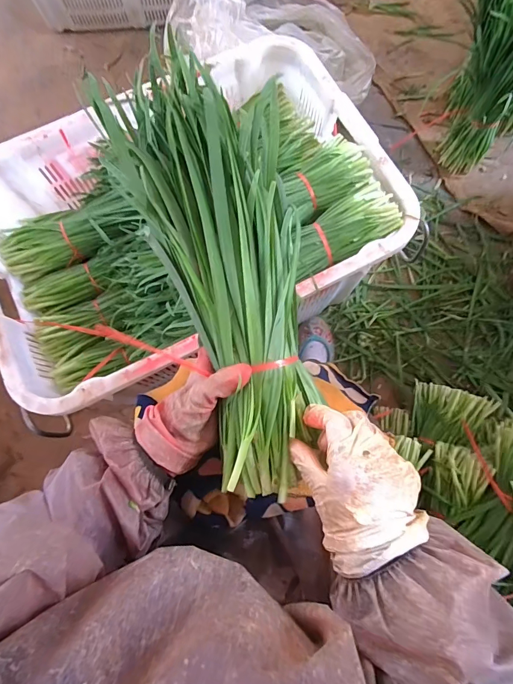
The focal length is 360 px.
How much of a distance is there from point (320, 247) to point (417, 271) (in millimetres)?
476

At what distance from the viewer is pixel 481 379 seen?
0.82 metres

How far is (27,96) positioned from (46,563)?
129.5 centimetres

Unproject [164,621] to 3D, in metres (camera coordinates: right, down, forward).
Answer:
(-0.054, 0.164, 0.215)

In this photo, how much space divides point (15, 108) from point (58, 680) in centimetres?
134.4

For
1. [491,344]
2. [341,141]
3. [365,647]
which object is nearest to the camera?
[365,647]

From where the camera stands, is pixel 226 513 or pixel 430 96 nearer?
pixel 226 513

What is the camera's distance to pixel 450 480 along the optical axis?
64.0 cm

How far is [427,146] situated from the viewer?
3.418 feet

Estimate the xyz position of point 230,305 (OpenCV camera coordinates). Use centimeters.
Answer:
(-2.3, -3.2, 31.7)

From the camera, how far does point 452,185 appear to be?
3.329 ft

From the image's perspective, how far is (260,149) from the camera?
0.34m

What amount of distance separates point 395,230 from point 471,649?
0.51m

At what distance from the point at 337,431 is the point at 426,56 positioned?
138.2 centimetres

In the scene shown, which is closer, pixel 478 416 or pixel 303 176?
pixel 303 176

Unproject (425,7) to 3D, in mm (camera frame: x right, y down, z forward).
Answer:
(553, -1096, 1194)

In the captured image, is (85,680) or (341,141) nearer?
(85,680)

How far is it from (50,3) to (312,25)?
770 millimetres

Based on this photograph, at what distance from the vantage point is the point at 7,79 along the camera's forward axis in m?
1.08

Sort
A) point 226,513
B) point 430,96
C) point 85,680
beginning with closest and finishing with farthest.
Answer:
point 85,680
point 226,513
point 430,96

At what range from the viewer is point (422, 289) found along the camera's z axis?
2.989ft

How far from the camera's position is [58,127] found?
0.63 meters

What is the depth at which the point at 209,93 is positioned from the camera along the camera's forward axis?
0.31 meters
